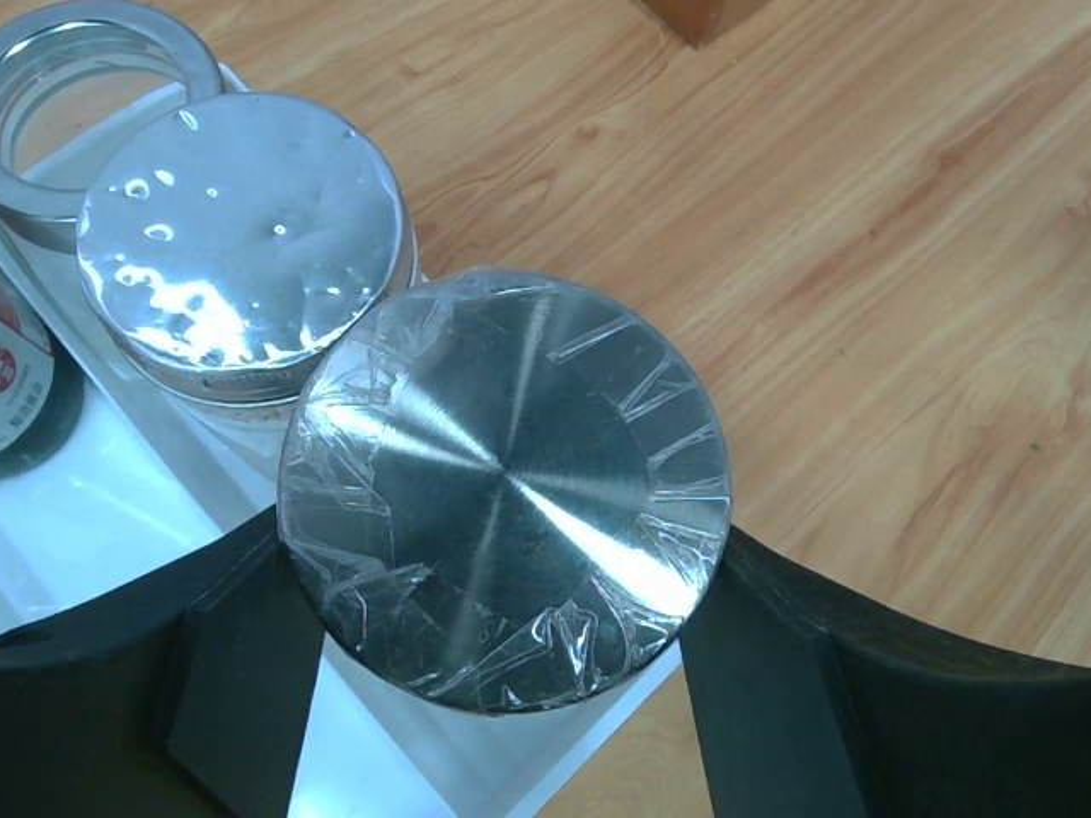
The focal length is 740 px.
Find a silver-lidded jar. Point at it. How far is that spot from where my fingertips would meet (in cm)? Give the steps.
Where the fingertips would meet: at (500, 508), depth ≈ 14.9 cm
Silver-lidded jar: at (248, 237), depth ≈ 12.4 cm
Ahead = object depth − fingertip depth = 12.4 − 14.9 = -2.5 cm
Right of the fingertips ≈ -4.3 cm
Down from the fingertips ≈ -4.9 cm
Total distance = √(ahead² + right² + down²) = √((-2.5)² + (-4.3)² + (-4.9)²) = 7.0 cm
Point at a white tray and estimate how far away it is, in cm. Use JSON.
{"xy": [142, 489], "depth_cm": 26.0}
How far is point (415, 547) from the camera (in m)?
0.10
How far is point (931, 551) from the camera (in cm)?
26.9
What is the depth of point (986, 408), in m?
0.29
